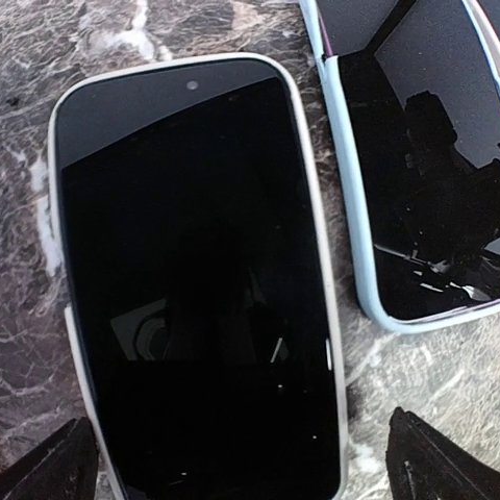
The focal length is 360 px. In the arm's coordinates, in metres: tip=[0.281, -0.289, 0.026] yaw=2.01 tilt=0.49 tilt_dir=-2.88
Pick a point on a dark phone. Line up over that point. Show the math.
Dark phone: at (205, 325)
Where the gripper would land: (241, 432)
Error right in the picture ≈ -0.009 m
Error up in the picture ≈ 0.034 m
Picture right, in the arm's axes = (cos(yaw), sin(yaw)) = (cos(2.01), sin(2.01)) = (-0.425, 0.905)
Picture up, in the arm's axes = (-sin(yaw), cos(yaw)) = (-0.905, -0.425)
Move = error right * picture right + error up * picture up = -0.009 * (-0.425, 0.905) + 0.034 * (-0.905, -0.425) = (-0.027, -0.023) m
Goal = tip + move = (0.281, -0.289) + (-0.027, -0.023) = (0.254, -0.312) m
Length of the move = sqrt((-0.027)^2 + (-0.023)^2) = 0.035 m
Lined up before the move (within 0.02 m)? 0.035 >= 0.02, so no
